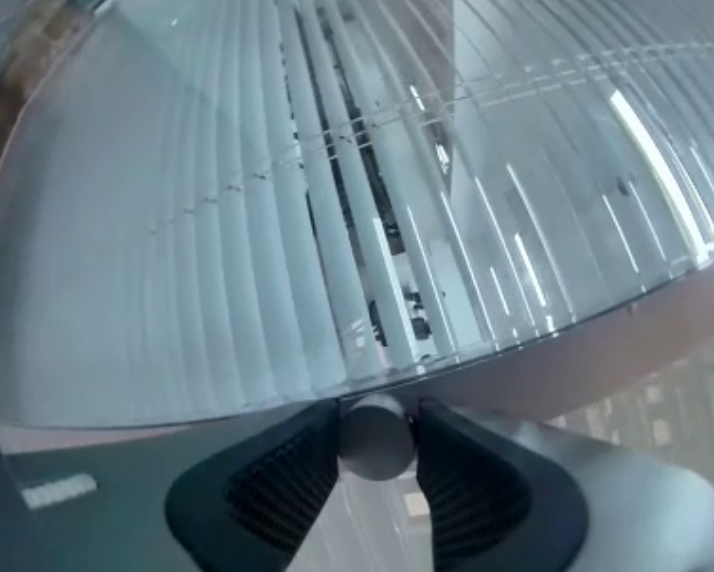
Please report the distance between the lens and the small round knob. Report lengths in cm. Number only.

11.2

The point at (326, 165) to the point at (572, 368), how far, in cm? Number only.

15.3

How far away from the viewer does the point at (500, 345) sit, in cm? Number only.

10.8

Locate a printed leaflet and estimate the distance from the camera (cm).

not in the image

